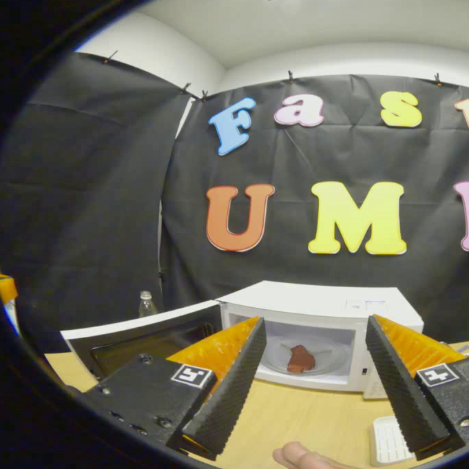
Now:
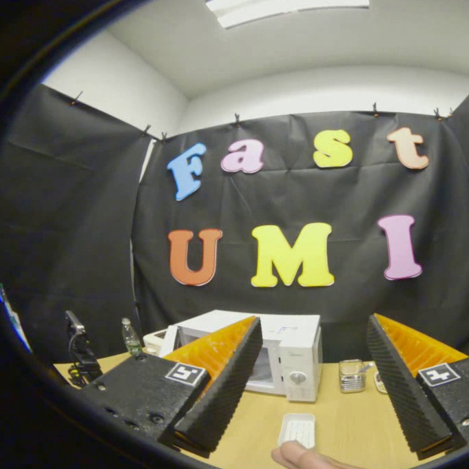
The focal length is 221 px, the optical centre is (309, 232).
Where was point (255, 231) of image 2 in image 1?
[315, 188]
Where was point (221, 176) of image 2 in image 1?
[274, 129]
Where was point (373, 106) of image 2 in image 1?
[435, 76]
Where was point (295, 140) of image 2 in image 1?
[359, 97]
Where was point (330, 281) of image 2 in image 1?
[402, 249]
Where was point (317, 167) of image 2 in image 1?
[385, 125]
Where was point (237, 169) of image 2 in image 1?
[293, 121]
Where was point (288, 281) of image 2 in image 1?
[353, 247]
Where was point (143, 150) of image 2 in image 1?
[180, 107]
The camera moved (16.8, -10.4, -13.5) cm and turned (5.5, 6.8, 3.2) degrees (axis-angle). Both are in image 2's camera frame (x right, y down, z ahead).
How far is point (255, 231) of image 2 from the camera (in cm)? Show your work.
Same point in image 1: (315, 188)
Lens distortion: too large to triangulate
Depth: about 101.8 cm
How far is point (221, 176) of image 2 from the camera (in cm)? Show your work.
Same point in image 1: (274, 129)
Lens distortion: too large to triangulate
Depth: about 107.9 cm
